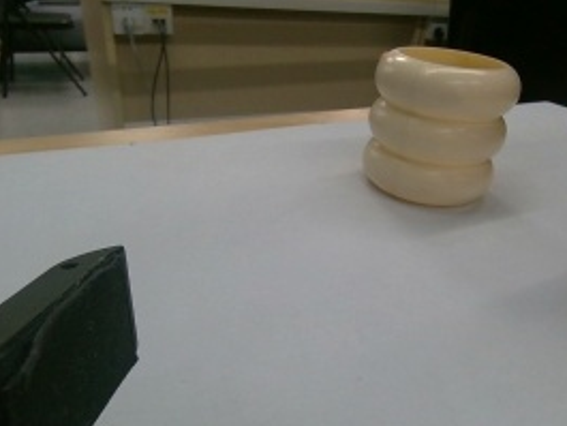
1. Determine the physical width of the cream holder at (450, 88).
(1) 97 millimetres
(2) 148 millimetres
(1)
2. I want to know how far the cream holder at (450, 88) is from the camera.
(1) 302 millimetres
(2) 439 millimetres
(1)
